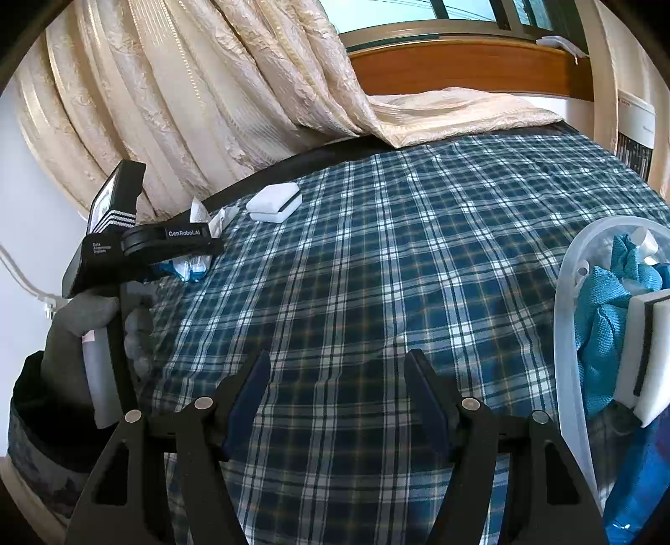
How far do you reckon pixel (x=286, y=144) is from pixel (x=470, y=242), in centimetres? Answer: They're about 37.4 centimetres apart.
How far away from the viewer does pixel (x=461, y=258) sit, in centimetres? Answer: Estimated at 16.4 centimetres.
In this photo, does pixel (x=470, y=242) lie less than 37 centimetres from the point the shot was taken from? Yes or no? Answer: Yes
